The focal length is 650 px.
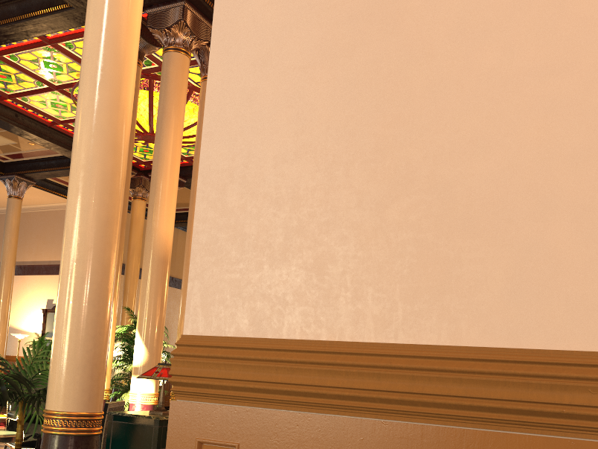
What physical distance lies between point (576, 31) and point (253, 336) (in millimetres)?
1135

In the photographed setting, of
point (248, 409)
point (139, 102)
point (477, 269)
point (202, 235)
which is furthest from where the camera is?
point (139, 102)

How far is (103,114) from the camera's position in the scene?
4.41 m

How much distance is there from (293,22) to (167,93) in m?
7.12

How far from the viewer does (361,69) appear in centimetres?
192

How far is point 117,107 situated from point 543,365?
11.9ft

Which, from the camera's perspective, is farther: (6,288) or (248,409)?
(6,288)

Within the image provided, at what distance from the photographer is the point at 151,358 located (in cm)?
812

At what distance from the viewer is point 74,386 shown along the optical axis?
4.00 metres

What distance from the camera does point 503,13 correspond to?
1.76 meters

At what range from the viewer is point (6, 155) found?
55.3 ft

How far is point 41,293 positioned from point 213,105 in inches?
824

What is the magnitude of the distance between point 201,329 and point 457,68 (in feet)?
3.34

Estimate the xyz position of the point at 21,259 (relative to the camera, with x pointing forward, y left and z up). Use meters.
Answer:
(22.06, 9.18, -1.21)

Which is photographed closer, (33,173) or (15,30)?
(15,30)

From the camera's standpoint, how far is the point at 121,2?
4.60 m

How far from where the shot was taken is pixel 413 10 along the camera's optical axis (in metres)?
1.89

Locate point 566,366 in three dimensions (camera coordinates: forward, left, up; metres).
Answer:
(1.44, -0.62, -0.32)

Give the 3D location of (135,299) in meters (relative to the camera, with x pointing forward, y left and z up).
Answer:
(16.00, 3.99, -1.85)

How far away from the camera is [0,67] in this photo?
39.5ft

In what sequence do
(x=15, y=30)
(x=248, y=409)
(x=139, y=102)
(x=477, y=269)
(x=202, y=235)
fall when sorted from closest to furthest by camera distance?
(x=477, y=269), (x=248, y=409), (x=202, y=235), (x=15, y=30), (x=139, y=102)

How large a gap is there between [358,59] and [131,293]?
14.8 m

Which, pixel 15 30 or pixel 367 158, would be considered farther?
pixel 15 30
